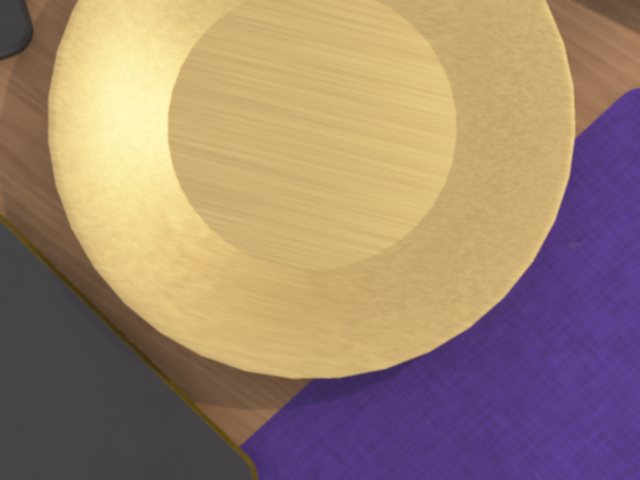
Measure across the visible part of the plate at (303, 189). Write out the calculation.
Physical size ~ 19.2 cm
Endpoints: (57, 189), (564, 189)
Size in pixels = 564 - 57 = 507 px
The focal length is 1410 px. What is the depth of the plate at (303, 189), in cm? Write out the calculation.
Depth = focal length * physical size / size in pixels = 1410 * 19.2 / 507 = 53.4 cm
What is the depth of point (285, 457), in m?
0.547
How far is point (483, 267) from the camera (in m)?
0.537
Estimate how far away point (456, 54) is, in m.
0.561
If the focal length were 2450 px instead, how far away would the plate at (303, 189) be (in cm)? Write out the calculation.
Depth = focal length * physical size / size in pixels = 2450 * 19.2 / 507 = 92.8 cm
